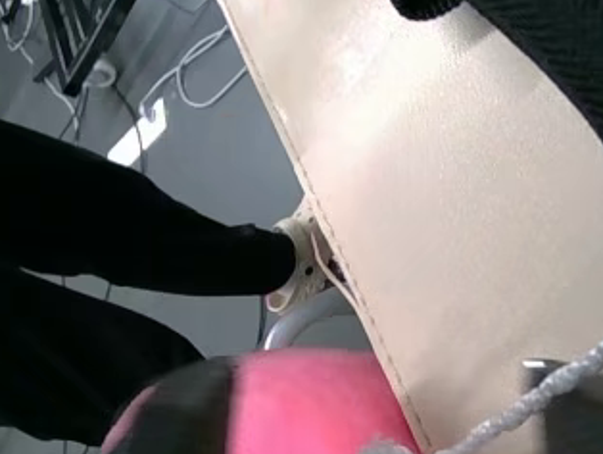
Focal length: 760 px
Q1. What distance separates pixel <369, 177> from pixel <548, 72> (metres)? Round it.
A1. approximately 0.06 m

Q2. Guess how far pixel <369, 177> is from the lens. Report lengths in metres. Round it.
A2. approximately 0.14 m

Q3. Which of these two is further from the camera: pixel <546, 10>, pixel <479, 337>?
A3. pixel <479, 337>

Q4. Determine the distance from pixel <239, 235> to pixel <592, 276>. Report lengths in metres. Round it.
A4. approximately 0.94 m

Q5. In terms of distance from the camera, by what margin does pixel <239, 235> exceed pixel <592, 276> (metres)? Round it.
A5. approximately 0.94 m

